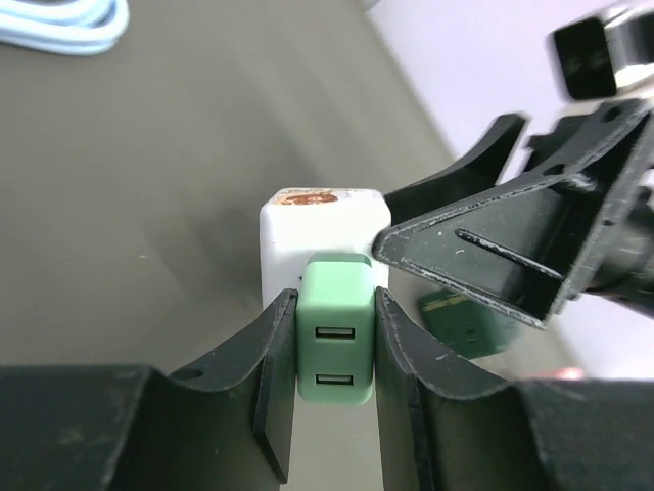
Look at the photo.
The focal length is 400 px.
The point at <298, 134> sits 30.3 centimeters from the camera.
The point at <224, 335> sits 19.4 centimeters from the camera.
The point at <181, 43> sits 24.7 centimeters from the camera.
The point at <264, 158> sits 26.4 centimeters from the camera.
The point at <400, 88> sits 49.7 centimeters from the camera.
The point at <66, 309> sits 14.9 centimeters from the camera.
